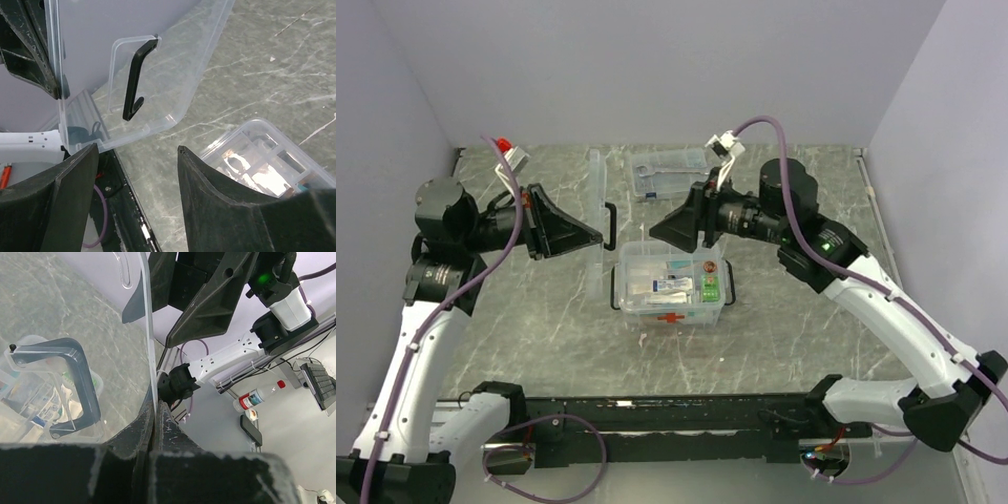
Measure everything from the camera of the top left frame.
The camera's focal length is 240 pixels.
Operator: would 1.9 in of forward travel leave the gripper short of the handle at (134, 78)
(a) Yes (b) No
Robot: a
